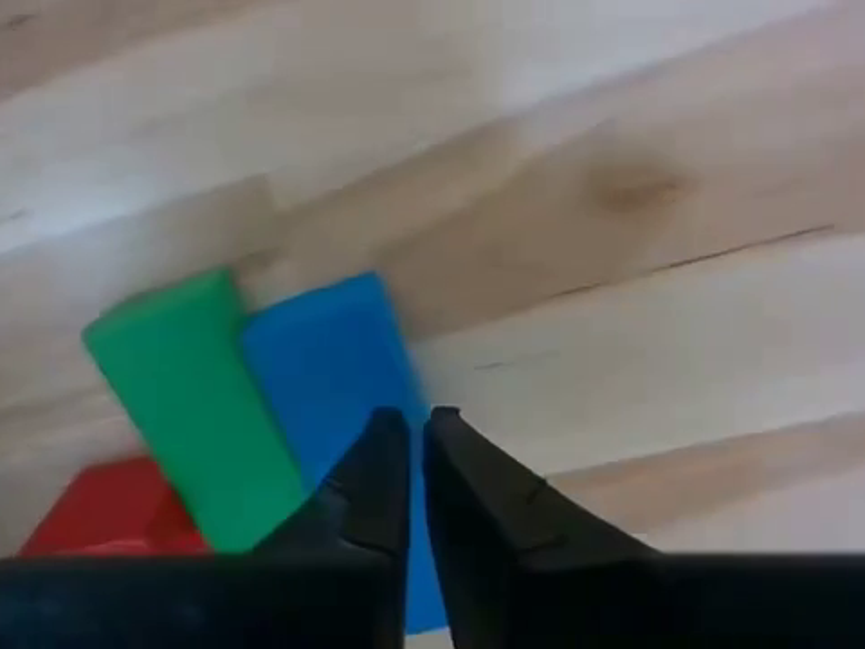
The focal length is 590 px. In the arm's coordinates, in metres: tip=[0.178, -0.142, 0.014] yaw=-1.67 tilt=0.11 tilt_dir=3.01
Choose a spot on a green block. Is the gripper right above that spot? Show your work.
Green block: at (164, 341)
Going straight down, the gripper lands at: (412, 390)
Offset right in the image ≈ -0.050 m
Offset up in the image ≈ 0.013 m
Image right, in the arm's axes = (cos(yaw), sin(yaw)) = (cos(-1.67), sin(-1.67)) = (-0.099, -0.995)
Image up, in the arm's axes = (-sin(yaw), cos(yaw)) = (0.995, -0.099)
Move = offset right × image right + offset up × image up = -0.050 × (-0.099, -0.995) + 0.013 × (0.995, -0.099) = (0.018, 0.048) m
Target = tip + move = (0.178, -0.142) + (0.018, 0.048) = (0.196, -0.094) m
Length of the move = √(0.018² + 0.048²) = 0.051 m
Lined up (within 0.02 m)? 0.051 ≥ 0.02, so no
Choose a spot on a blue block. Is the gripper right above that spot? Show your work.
Blue block: at (325, 350)
Going straight down, the gripper lands at: (412, 390)
Offset right in the image ≈ -0.018 m
Offset up in the image ≈ 0.010 m
Image right, in the arm's axes = (cos(yaw), sin(yaw)) = (cos(-1.67), sin(-1.67)) = (-0.099, -0.995)
Image up, in the arm's axes = (-sin(yaw), cos(yaw)) = (0.995, -0.099)
Move = offset right × image right + offset up × image up = -0.018 × (-0.099, -0.995) + 0.010 × (0.995, -0.099) = (0.012, 0.017) m
Target = tip + move = (0.178, -0.142) + (0.012, 0.017) = (0.190, -0.125) m
Length of the move = √(0.012² + 0.017²) = 0.021 m
Lined up (within 0.02 m)? 0.021 ≥ 0.02, so no
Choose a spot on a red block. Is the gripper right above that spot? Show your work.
Red block: at (119, 516)
Going straight down, the gripper lands at: (412, 390)
Offset right in the image ≈ -0.063 m
Offset up in the image ≈ -0.025 m
Image right, in the arm's axes = (cos(yaw), sin(yaw)) = (cos(-1.67), sin(-1.67)) = (-0.099, -0.995)
Image up, in the arm's axes = (-sin(yaw), cos(yaw)) = (0.995, -0.099)
Move = offset right × image right + offset up × image up = -0.063 × (-0.099, -0.995) + (-0.025) × (0.995, -0.099) = (-0.019, 0.065) m
Target = tip + move = (0.178, -0.142) + (-0.019, 0.065) = (0.159, -0.077) m
Length of the move = √((-0.019)² + 0.065²) = 0.068 m
Lined up (within 0.02 m)? 0.068 ≥ 0.02, so no
